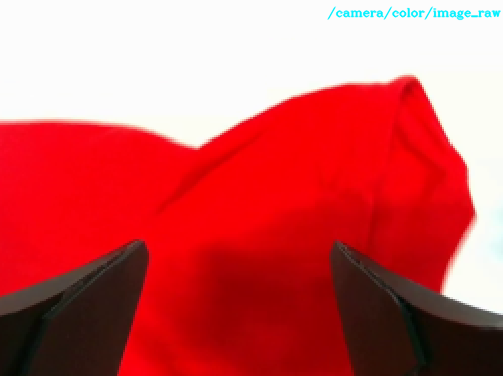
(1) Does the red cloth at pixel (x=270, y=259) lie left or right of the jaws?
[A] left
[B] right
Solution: [B]
